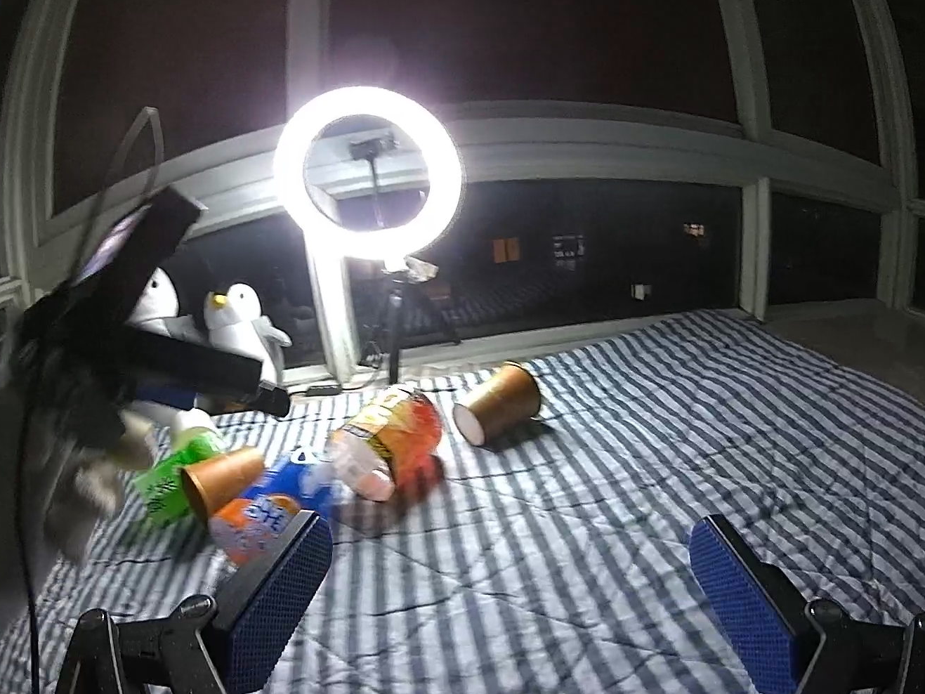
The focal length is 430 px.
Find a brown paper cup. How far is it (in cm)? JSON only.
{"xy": [508, 400], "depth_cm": 48.3}
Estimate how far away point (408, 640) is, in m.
0.256
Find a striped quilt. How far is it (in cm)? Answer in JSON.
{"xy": [508, 640], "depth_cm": 25.3}
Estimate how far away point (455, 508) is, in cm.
38.8
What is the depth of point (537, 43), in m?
0.620
